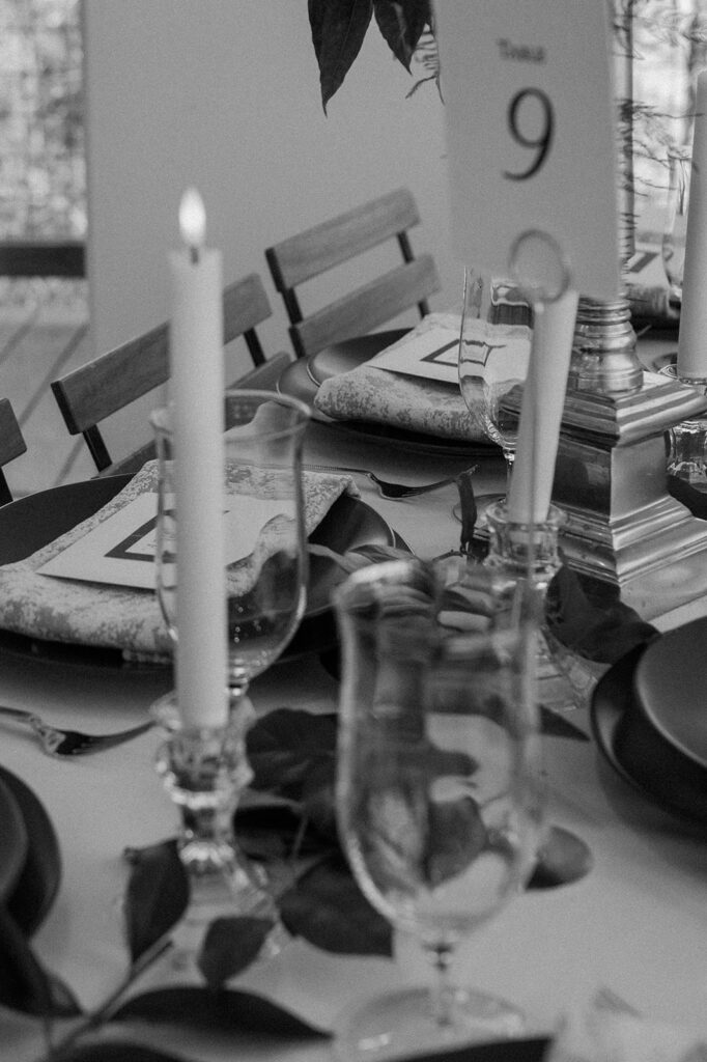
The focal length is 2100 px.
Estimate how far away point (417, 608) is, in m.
1.00
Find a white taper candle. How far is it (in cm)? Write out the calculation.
Position in the image: (200, 471)
Endpoints: (191, 190), (204, 725)
Size in the image = √((204 - 191)² + (725 - 190)²) = 535 px
True size ≈ 22.8 cm
Distance from the camera = focal length × true size / size in the image = 2100 × 22.8 / 535 = 89.5 cm
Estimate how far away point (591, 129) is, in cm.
97.7
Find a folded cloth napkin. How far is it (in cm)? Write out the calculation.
Position in the image: (401, 394)
Endpoints: (316, 394), (460, 394)
Size in the image = 460 - 316 = 144 px
True size ≈ 10.5 cm
Distance from the camera = focal length × true size / size in the image = 2100 × 10.5 / 144 = 153.1 cm
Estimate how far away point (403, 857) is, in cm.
85.6
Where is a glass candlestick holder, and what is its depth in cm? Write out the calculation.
Position in the image: (209, 823)
Endpoints: (171, 694), (264, 953)
Size in the image = √((264 - 171)² + (953 - 694)²) = 275 px
True size ≈ 12.2 cm
Distance from the camera = focal length × true size / size in the image = 2100 × 12.2 / 275 = 93.2 cm
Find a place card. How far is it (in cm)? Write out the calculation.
Position in the image: (137, 541)
Endpoints: (37, 569), (281, 512)
Size in the image = √((281 - 37)² + (569 - 512)²) = 251 px
True size ≈ 14.5 cm
Distance from the camera = focal length × true size / size in the image = 2100 × 14.5 / 251 = 121.3 cm
